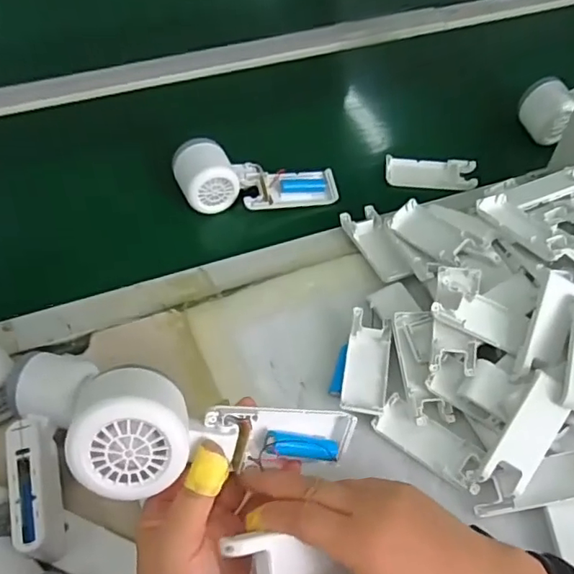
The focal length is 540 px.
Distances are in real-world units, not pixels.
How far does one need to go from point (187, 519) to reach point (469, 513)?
246mm

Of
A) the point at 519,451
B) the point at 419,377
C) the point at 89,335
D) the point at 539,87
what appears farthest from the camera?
the point at 539,87

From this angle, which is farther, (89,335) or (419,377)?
(89,335)

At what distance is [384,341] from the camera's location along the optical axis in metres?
0.490

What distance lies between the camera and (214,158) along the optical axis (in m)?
0.602

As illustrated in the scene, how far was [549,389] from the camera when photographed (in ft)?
1.345

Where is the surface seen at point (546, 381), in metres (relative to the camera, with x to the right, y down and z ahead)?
(0.210, 0.077, 0.411)

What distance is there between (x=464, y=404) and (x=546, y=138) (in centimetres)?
36.4

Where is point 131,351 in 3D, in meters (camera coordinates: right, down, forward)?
(-0.142, 0.065, 0.517)

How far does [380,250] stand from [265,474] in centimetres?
30.5

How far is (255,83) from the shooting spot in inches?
39.82

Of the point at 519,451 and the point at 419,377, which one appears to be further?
the point at 419,377

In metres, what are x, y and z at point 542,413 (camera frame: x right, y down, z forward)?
(0.207, 0.103, 0.409)

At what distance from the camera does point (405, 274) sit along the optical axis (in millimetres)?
523

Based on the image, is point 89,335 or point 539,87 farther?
point 539,87

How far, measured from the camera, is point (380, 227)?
57.8cm

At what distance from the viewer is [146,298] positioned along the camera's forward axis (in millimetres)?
539

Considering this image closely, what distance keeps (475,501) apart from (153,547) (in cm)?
26.4

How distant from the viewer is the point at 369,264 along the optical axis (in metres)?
0.556

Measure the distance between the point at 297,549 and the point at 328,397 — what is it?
199 mm

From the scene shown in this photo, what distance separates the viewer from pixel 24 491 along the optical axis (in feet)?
1.267

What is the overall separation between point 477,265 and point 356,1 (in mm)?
685

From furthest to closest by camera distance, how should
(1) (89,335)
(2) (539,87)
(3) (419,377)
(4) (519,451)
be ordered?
(2) (539,87) → (1) (89,335) → (3) (419,377) → (4) (519,451)
